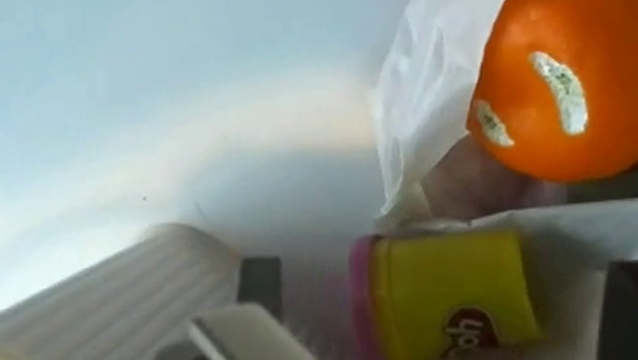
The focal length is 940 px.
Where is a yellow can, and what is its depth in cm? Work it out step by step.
Position in the image: (457, 305)
Opposite edges: (357, 313), (526, 272)
Apparent size = √((526 − 357)² + (313 − 272)²) = 174 px
Physical size ≈ 5.5 cm
Depth = focal length × physical size / apparent size = 940 × 5.5 / 174 = 29.7 cm
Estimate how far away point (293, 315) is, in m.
0.363
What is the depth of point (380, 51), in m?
0.349
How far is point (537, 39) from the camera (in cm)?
27.5
